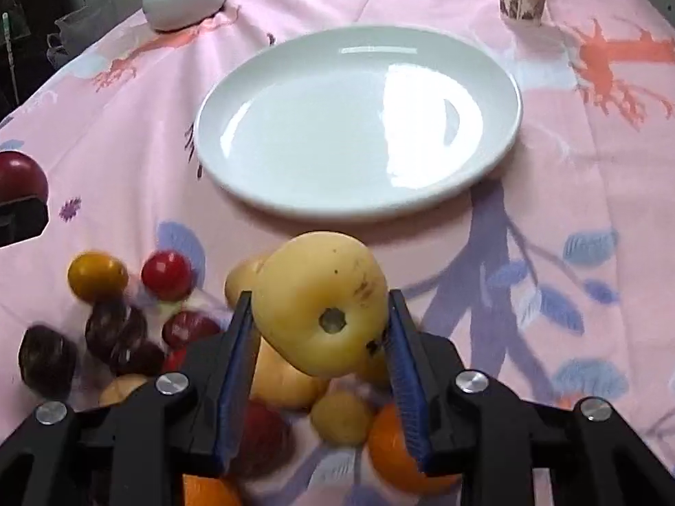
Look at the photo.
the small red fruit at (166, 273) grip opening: 1.3 in
